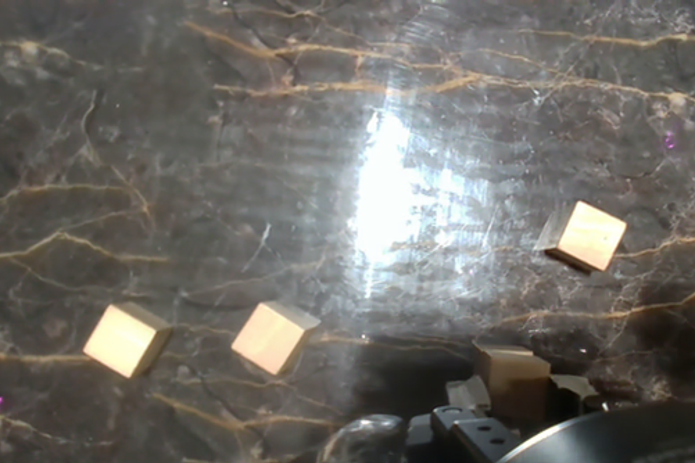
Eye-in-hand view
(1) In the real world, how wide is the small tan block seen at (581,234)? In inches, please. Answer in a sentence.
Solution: The width across the small tan block seen at (581,234) works out to 0.8in.
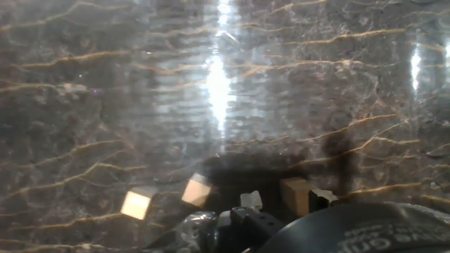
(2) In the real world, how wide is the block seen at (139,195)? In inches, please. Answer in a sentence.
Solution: The width across the block seen at (139,195) works out to 0.9in.
